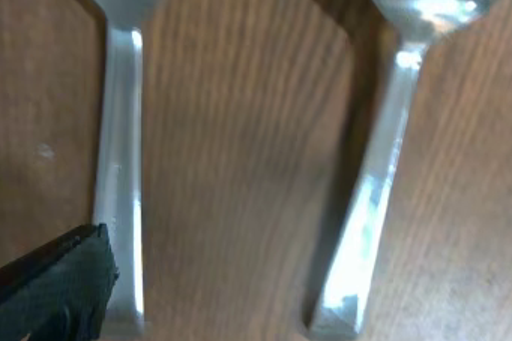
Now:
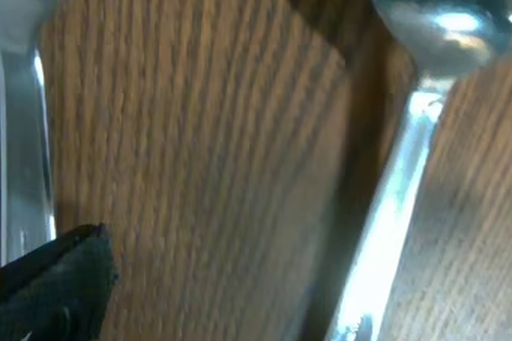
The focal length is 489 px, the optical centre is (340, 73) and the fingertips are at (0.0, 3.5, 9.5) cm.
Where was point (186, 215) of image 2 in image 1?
[232, 154]
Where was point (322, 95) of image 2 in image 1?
[333, 62]
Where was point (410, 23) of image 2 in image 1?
[395, 6]
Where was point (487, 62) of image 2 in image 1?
[450, 35]
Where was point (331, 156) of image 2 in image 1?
[339, 109]
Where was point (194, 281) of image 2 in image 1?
[234, 211]
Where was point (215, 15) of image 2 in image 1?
[258, 6]
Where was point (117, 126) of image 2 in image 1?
[185, 88]
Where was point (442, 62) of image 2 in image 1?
[418, 34]
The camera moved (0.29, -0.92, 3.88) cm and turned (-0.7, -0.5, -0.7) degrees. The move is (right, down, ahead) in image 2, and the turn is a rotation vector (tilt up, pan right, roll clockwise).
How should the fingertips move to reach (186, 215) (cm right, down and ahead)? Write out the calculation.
In image 1: (232, 154)
Lens distortion: small
With the camera's turn undone = (232, 154) rotated by (0.7, 0.5, 0.7) degrees = (236, 146)
Parallax in y = 146 − 215 = -69 px
Pixels from centre = 146 − 73 = 73 px
Depth = (focal length × move down − pixels from centre × move ahead) ÷ parallax = (489 × (-0.92) − 73 × 3.88) ÷ (-69) = (-449.88 − 283.24) ÷ (-69) = -733.12 ÷ (-69) = 10.6 cm
Right of the camera = (x − centre x) × depth ÷ focal length = (186 − 340) × 10.6 ÷ 489 = -3.3 cm
Down from the camera = (y − centre y) × depth ÷ focal length = (215 − 73) × 10.6 ÷ 489 = 3.1 cm
From the fingertips = (right, down, depth) − fingertips = (-3.3, 3.1, 10.6) − (0.0, 3.5, 9.5) = (-3.3, -0.4, 1.1) cm
Between the fingers? maybe
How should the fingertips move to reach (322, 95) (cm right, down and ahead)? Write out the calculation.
In image 1: (333, 62)
Lens distortion: small
With the camera's turn undone = (333, 62) rotated by (0.7, 0.5, 0.7) degrees = (337, 56)
Parallax in y = 56 − 95 = -39 px
Pixels from centre = 56 − 73 = -17 px
Depth = (focal length × move down − pixels from centre × move ahead) ÷ parallax = (489 × (-0.92) − (-17) × 3.88) ÷ (-39) = (-449.88 − (-65.96)) ÷ (-39) = -383.92 ÷ (-39) = 9.8 cm
Right of the camera = (x − centre x) × depth ÷ focal length = (322 − 340) × 9.8 ÷ 489 = -0.4 cm
Down from the camera = (y − centre y) × depth ÷ focal length = (95 − 73) × 9.8 ÷ 489 = 0.4 cm
From the fingertips = (right, down, depth) − fingertips = (-0.4, 0.4, 9.8) − (0.0, 3.5, 9.5) = (-0.4, -3.1, 0.3) cm
Between the fingers? no
